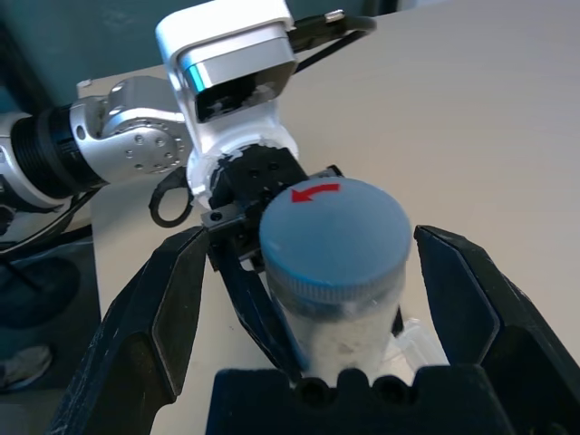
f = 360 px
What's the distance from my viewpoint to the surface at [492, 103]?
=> 21.4 inches
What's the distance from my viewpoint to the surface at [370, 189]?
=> 5.0 inches
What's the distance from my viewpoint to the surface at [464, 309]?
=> 3.6 inches
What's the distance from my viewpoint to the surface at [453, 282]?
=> 3.8 inches
